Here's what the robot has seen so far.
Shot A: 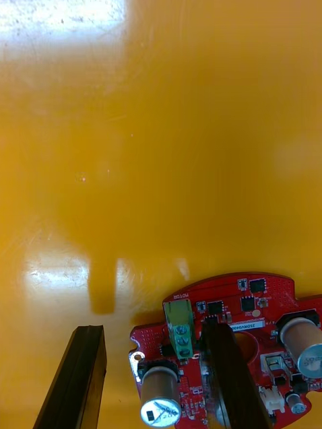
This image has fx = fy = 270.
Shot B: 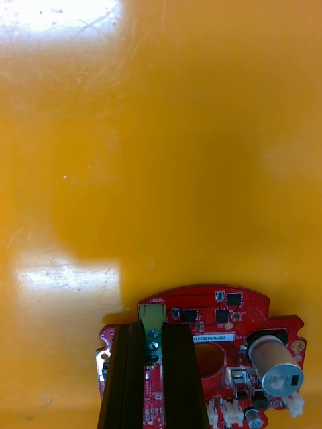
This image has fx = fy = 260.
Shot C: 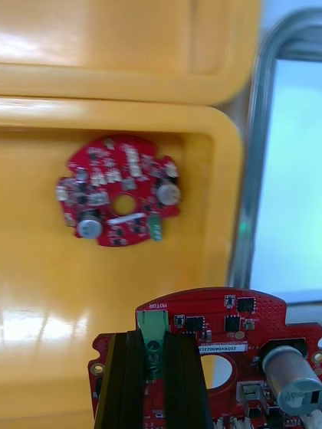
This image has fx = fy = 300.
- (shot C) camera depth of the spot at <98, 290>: 0.261 metres
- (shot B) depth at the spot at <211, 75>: 0.075 metres
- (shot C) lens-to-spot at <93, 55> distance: 0.204 metres
